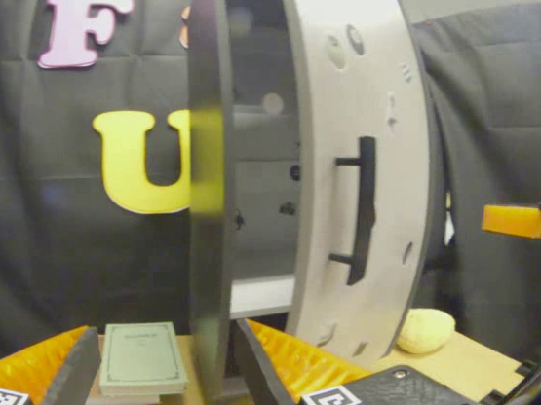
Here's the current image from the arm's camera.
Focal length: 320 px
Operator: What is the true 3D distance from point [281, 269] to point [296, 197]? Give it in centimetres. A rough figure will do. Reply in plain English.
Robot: Measured in 3D, the distance from point [281, 269] to point [296, 197] is 21 centimetres.
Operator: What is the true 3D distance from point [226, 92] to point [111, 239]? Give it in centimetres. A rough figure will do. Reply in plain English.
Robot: Measured in 3D, the distance from point [226, 92] to point [111, 239] is 60 centimetres.
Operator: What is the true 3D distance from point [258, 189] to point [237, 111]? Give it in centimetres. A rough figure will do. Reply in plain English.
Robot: Measured in 3D, the distance from point [258, 189] to point [237, 111] is 22 centimetres.
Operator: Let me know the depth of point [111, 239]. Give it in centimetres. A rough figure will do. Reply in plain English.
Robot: Measured from the camera, point [111, 239] is 76 centimetres away.
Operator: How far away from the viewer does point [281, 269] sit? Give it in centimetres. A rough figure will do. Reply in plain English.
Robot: Along the camera's viewing axis, point [281, 269] is 67 centimetres out.
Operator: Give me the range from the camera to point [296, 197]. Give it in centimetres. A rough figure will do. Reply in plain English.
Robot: The depth of point [296, 197] is 78 centimetres.
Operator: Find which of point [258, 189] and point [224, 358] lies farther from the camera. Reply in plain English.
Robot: Of point [258, 189] and point [224, 358], the more remote from the camera is point [258, 189].
